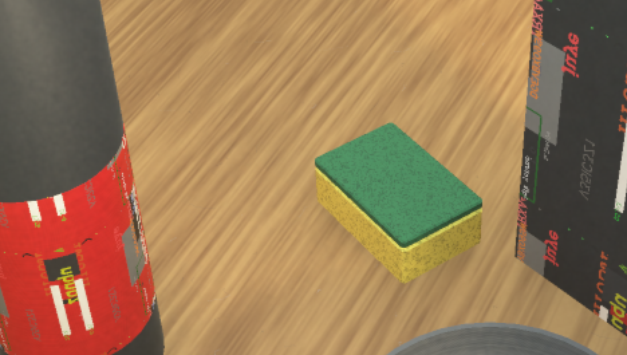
Relative to the bottle at (30,144), how far back does the sponge at (398,201) sit?
Answer:
0.183 m
How far is pixel (176,160) from me, looking through this camera?
Answer:
0.852 m
what depth is pixel (109,273) at
Answer:
0.648 m
What is the depth value of pixel (154,314)?
Answer:
0.706 m
What distance separates pixel (566,103) from the camera?
Answer:
0.670 m
